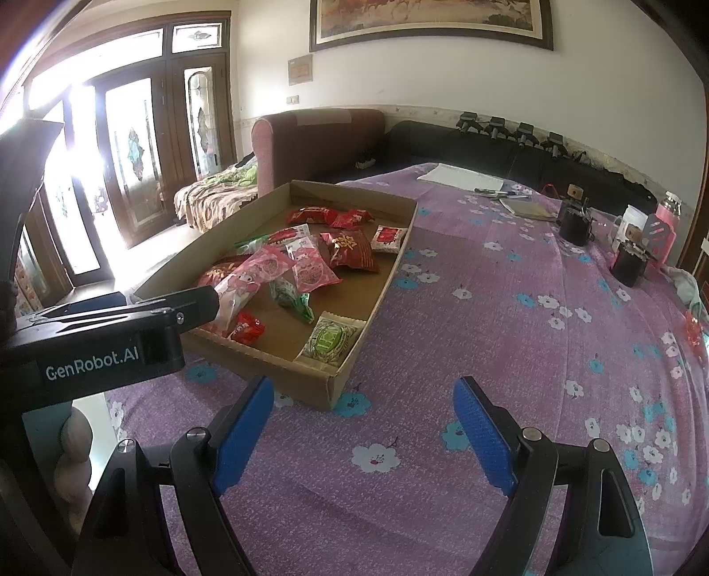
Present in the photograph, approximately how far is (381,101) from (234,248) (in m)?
2.017

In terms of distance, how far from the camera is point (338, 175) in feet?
4.733

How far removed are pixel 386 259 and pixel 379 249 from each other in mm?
14

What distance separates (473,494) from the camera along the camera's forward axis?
0.114 metres

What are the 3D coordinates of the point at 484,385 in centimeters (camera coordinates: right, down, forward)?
(8.7, 5.9, 17.3)

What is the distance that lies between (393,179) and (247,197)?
136.9cm

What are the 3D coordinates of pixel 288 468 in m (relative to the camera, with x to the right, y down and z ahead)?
(-0.040, 0.092, 0.126)

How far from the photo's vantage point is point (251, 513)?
101 millimetres

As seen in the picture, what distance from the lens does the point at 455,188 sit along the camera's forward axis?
54.1 cm

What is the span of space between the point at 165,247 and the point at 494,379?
267.2 centimetres

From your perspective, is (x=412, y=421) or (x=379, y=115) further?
(x=379, y=115)

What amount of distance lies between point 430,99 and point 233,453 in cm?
208.4

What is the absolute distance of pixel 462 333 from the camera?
21.3cm

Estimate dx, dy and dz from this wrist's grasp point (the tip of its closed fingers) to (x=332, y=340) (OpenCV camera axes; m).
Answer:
(-0.020, -0.011, 0.050)

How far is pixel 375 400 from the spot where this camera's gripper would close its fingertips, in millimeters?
47

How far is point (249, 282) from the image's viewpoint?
0.667 ft

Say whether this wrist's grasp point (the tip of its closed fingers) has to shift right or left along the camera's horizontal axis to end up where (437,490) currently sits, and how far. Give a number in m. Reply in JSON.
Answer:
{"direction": "right", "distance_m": 0.040}

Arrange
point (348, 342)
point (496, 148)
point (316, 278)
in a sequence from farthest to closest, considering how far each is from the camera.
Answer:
point (496, 148), point (316, 278), point (348, 342)

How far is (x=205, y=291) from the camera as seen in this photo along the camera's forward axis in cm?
13.8

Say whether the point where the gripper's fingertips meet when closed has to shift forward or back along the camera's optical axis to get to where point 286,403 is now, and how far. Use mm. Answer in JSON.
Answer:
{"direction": "forward", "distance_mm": 32}

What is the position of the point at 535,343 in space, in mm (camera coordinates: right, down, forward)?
(153, 36, 202)

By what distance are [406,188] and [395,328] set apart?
37.8 cm

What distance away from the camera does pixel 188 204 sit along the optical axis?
2.003m

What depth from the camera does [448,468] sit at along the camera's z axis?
0.128m

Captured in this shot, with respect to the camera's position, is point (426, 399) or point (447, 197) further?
point (447, 197)

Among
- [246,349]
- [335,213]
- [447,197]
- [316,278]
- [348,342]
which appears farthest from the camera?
[447,197]
